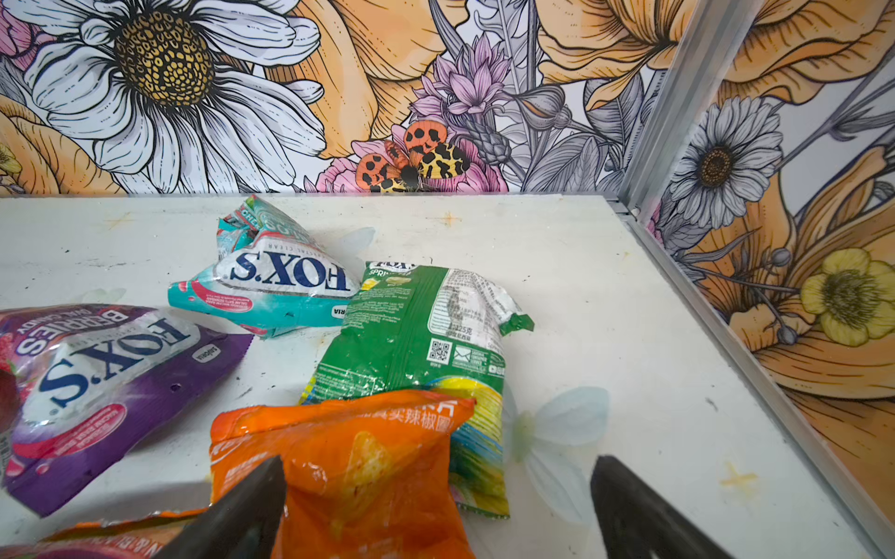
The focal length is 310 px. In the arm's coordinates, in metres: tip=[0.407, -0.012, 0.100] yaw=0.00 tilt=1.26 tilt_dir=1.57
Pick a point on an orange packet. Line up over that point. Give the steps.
Orange packet: pixel (365, 453)
Where the gripper would land: (435, 524)
Error right in the image ≈ -0.026 m
Error up in the image ≈ 0.013 m
Image right, in the arm's axes = (cos(yaw), sin(yaw)) = (cos(0.00), sin(0.00)) = (1.000, 0.000)
Image up, in the arm's axes = (-sin(yaw), cos(yaw)) = (0.000, 1.000)
Move = error right × image right + error up × image up = -0.026 × (1.000, 0.000) + 0.013 × (0.000, 1.000) = (-0.026, 0.013) m
Goal = tip + move = (0.407, -0.012) + (-0.026, 0.013) = (0.381, 0.001) m
Distance to move = √((-0.026)² + 0.013²) = 0.029 m
Lined up to begin with (within 0.02 m)? 0.029 ≥ 0.02, so no
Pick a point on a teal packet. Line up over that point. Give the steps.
Teal packet: pixel (275, 286)
Where the gripper would land: (435, 524)
Error right in the image ≈ -0.105 m
Error up in the image ≈ 0.119 m
Image right, in the arm's axes = (cos(yaw), sin(yaw)) = (cos(0.00), sin(0.00)) = (1.000, 0.000)
Image up, in the arm's axes = (-sin(yaw), cos(yaw)) = (0.000, 1.000)
Move = error right × image right + error up × image up = -0.105 × (1.000, 0.000) + 0.119 × (0.000, 1.000) = (-0.105, 0.119) m
Goal = tip + move = (0.407, -0.012) + (-0.105, 0.119) = (0.302, 0.107) m
Distance to move = √((-0.105)² + 0.119²) = 0.159 m
Lined up to begin with (within 0.02 m)? 0.159 ≥ 0.02, so no
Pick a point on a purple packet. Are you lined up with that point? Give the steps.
Purple packet: pixel (110, 367)
Where the gripper would land: (435, 524)
Error right in the image ≈ -0.170 m
Error up in the image ≈ 0.061 m
Image right, in the arm's axes = (cos(yaw), sin(yaw)) = (cos(0.00), sin(0.00)) = (1.000, 0.000)
Image up, in the arm's axes = (-sin(yaw), cos(yaw)) = (0.000, 1.000)
Move = error right × image right + error up × image up = -0.170 × (1.000, 0.000) + 0.061 × (0.000, 1.000) = (-0.170, 0.061) m
Goal = tip + move = (0.407, -0.012) + (-0.170, 0.061) = (0.237, 0.049) m
Distance to move = √((-0.170)² + 0.061²) = 0.181 m
Lined up (within 0.02 m)? 0.181 ≥ 0.02, so no
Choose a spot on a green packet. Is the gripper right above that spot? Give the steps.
Green packet: pixel (427, 317)
Where the gripper would land: (435, 524)
Error right in the image ≈ -0.005 m
Error up in the image ≈ 0.087 m
Image right, in the arm's axes = (cos(yaw), sin(yaw)) = (cos(0.00), sin(0.00)) = (1.000, 0.000)
Image up, in the arm's axes = (-sin(yaw), cos(yaw)) = (0.000, 1.000)
Move = error right × image right + error up × image up = -0.005 × (1.000, 0.000) + 0.087 × (0.000, 1.000) = (-0.005, 0.087) m
Goal = tip + move = (0.407, -0.012) + (-0.005, 0.087) = (0.402, 0.075) m
Distance to move = √((-0.005)² + 0.087²) = 0.087 m
Lined up (within 0.02 m)? 0.087 ≥ 0.02, so no
